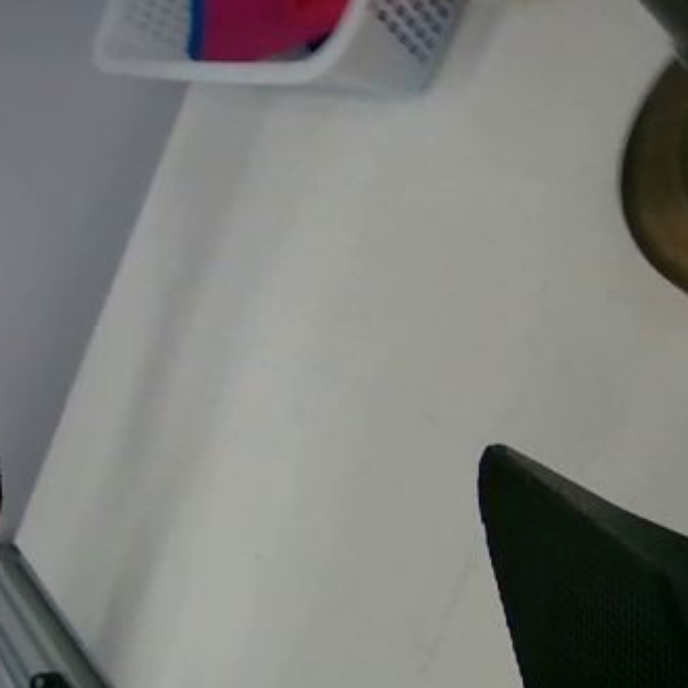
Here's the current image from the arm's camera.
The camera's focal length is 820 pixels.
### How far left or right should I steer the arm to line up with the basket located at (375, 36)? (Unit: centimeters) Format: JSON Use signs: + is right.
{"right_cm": 7.4}

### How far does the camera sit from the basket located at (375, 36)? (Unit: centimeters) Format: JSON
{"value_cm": 46.4}

